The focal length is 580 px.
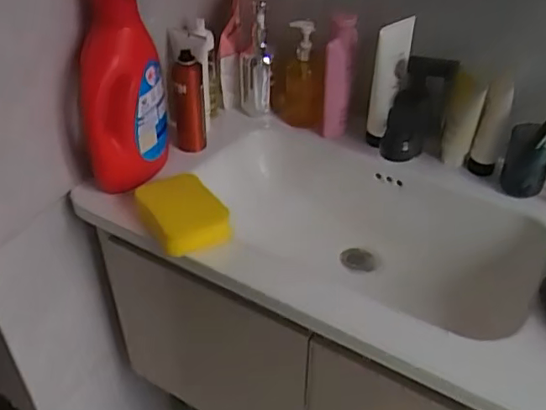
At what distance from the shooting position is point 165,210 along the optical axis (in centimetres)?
78.1

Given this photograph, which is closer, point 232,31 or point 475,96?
point 475,96

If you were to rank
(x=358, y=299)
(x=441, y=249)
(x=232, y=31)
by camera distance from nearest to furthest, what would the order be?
(x=358, y=299) → (x=441, y=249) → (x=232, y=31)

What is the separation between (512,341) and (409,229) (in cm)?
30.4

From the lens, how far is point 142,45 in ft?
2.508

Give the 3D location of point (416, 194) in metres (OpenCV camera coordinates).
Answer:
(0.231, -0.017, 0.930)

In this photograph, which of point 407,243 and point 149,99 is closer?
point 149,99

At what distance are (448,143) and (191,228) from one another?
1.418 ft

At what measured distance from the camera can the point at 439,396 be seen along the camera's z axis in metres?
0.637

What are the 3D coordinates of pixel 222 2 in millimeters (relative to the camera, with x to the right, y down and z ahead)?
(-103, -409, 1170)

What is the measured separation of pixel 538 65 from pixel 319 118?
0.366 metres

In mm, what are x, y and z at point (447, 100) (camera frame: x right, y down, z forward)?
(263, -158, 870)

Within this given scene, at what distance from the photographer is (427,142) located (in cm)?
92.7

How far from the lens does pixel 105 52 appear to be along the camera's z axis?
746mm

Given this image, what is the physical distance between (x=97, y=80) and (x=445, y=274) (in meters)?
0.583

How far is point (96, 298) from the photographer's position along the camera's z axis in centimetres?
100.1

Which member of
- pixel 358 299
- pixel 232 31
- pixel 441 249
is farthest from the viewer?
pixel 232 31

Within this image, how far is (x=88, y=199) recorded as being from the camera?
2.739 feet

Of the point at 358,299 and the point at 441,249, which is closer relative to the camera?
the point at 358,299

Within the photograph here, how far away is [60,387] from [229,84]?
608 millimetres

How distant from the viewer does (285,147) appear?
0.963 meters

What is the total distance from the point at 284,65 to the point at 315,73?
5.4 centimetres

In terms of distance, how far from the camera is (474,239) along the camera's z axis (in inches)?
34.79
